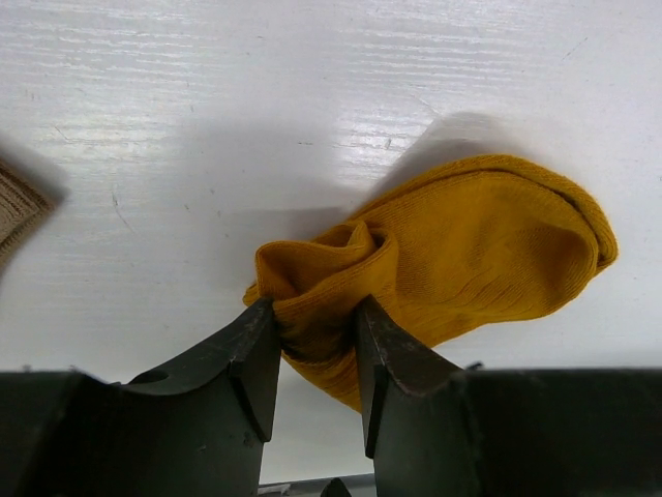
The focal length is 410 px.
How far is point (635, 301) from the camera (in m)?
0.200
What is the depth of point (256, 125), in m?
0.124
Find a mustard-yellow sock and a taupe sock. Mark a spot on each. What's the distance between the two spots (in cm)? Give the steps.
Mustard-yellow sock: pixel (490, 238), depth ≈ 14.8 cm
Taupe sock: pixel (24, 206), depth ≈ 11.4 cm
Offset in the image plane ≈ 14.6 cm
Depth offset = 14.8 - 11.4 = 3.4 cm
Straight-line distance = √(offset in the image plane² + depth offset²) = √(14.6² + 3.4²) = 15.0 cm
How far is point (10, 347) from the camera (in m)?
0.158
